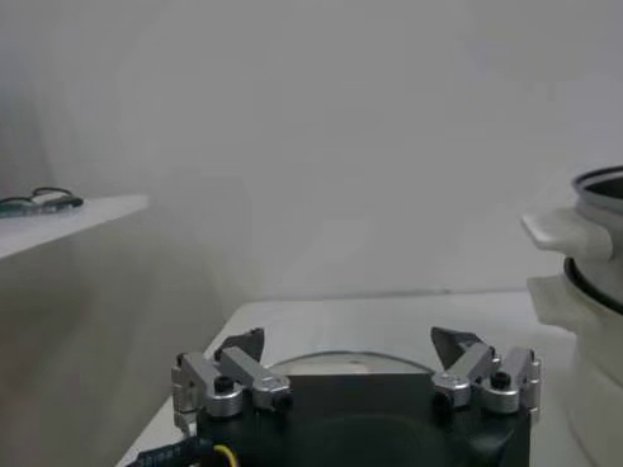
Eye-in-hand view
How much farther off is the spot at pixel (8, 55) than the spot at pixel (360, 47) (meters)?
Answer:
0.097
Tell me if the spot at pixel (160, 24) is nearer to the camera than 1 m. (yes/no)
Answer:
yes
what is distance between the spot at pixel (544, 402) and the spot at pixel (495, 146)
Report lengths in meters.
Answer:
0.366
